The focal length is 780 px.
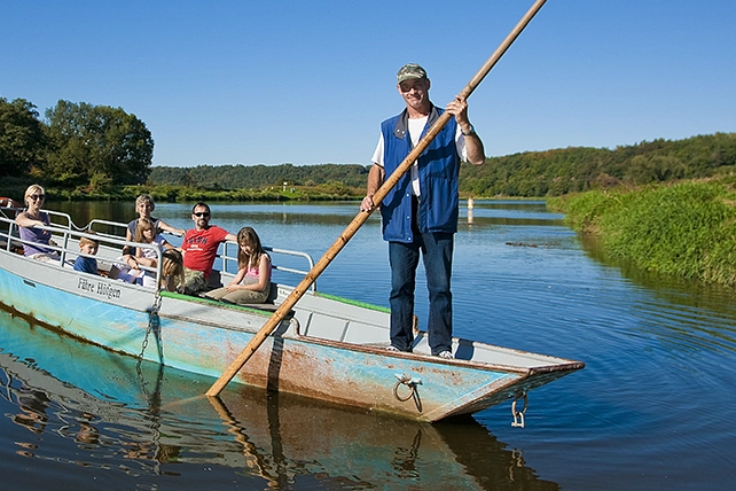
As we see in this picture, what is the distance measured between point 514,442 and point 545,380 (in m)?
0.74

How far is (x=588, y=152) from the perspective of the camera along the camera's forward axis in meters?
79.3

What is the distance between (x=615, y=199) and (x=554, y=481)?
29369 mm

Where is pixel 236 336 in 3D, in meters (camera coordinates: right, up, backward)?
(-1.24, -0.86, -7.34)

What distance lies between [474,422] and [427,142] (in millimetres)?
2538

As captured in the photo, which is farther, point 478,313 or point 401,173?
point 478,313

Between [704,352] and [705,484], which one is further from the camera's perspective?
[704,352]

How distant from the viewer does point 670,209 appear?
19994 mm

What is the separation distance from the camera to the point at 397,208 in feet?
20.6

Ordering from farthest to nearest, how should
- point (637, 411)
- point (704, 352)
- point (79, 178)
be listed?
point (79, 178) > point (704, 352) > point (637, 411)

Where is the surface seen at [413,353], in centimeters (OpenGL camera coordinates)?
(35, -85, -638)

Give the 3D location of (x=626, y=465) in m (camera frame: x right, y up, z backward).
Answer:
(1.85, -1.58, -6.07)

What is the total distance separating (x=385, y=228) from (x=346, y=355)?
3.64ft

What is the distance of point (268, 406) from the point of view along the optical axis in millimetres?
6991

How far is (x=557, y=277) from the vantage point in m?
17.1

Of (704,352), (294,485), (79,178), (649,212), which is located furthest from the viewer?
(79,178)

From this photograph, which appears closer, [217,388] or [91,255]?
[217,388]

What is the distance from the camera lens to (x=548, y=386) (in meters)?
8.23

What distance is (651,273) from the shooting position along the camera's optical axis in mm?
17911

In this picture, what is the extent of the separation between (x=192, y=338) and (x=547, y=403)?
3.43 m

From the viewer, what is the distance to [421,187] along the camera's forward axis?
20.2 ft

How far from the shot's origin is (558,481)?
5685 mm

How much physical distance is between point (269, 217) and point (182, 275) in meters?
35.5
